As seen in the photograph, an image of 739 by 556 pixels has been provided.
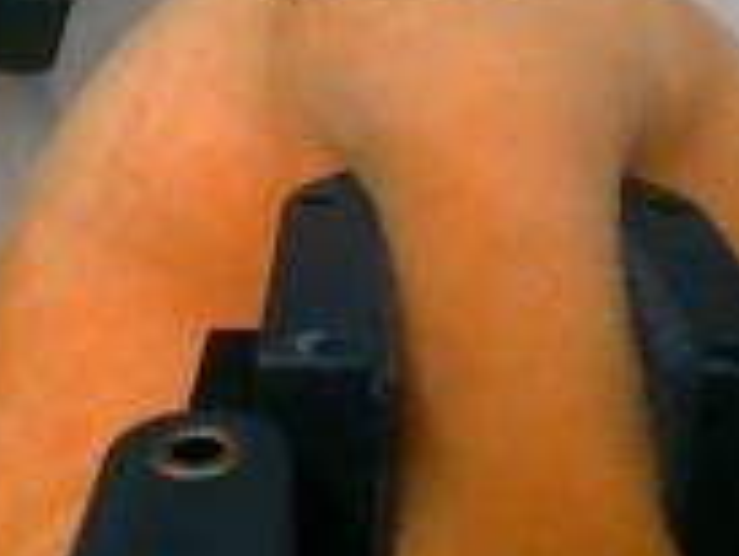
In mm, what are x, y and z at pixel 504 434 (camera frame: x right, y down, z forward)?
(9, 11, 83)

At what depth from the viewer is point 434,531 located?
8.1 centimetres

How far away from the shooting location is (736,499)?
7.8 cm

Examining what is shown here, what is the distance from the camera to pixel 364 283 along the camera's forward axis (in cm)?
8.4

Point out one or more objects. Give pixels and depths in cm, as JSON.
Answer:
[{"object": "soft orange plush", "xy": [493, 240], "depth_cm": 8.9}]

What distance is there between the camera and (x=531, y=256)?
3.49 inches

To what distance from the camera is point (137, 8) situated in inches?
13.27

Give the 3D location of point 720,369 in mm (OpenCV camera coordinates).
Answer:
(22, 6, 75)

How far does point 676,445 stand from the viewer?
0.08 meters

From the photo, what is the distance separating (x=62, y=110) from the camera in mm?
311

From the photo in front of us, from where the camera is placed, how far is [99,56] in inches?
12.76
